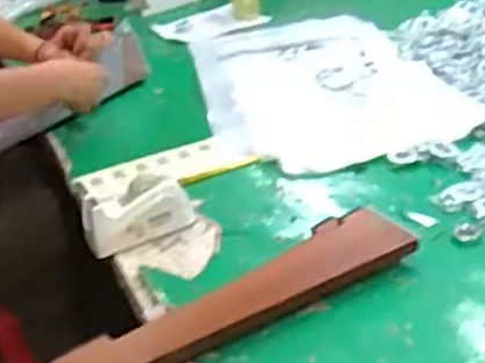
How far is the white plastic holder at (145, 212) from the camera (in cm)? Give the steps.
Opposite edges: (84, 234), (188, 196)
True span ≈ 12.3 cm
Apparent span = √((188 - 84)² + (234 - 196)²) = 111 px
Focal length ≈ 760 px
Depth = focal length · true span / apparent span = 760 · 12.3 / 111 = 84.2 cm
